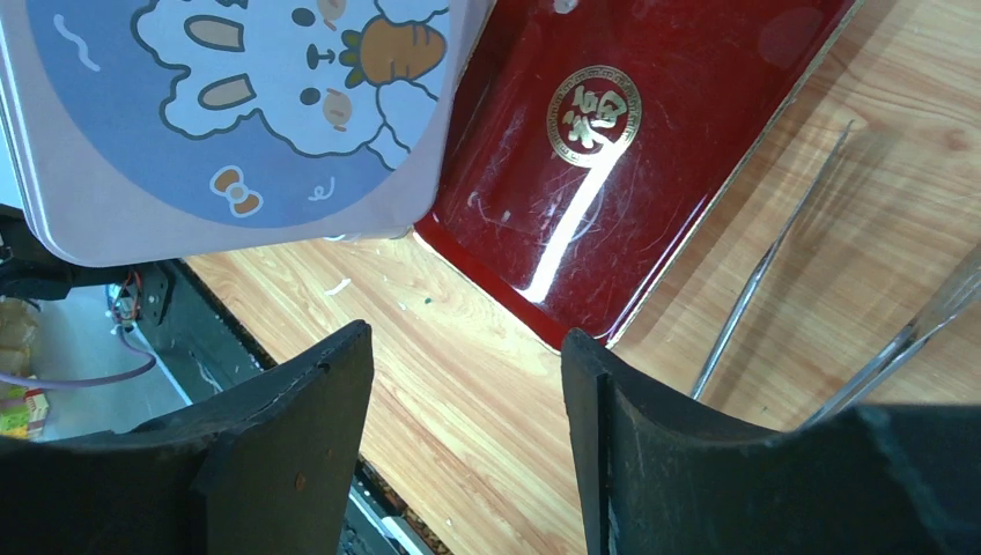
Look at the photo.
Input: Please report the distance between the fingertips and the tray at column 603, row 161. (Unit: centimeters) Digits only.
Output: 16.8
